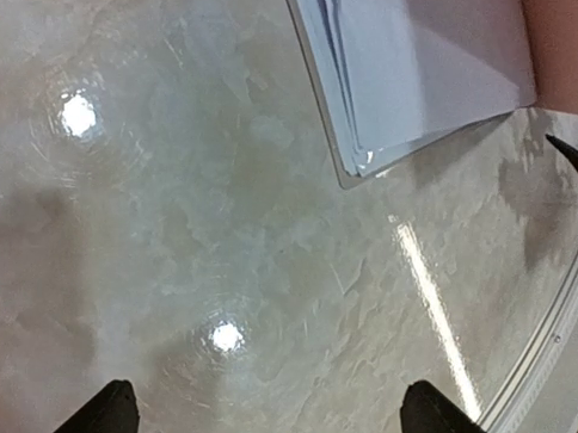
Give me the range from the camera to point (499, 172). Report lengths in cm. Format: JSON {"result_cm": 33.1}
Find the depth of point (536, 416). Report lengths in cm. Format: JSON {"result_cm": 47.9}
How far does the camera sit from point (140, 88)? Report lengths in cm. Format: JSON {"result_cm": 16.9}
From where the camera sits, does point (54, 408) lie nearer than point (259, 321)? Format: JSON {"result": true}
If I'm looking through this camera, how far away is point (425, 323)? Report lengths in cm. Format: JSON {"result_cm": 29.1}
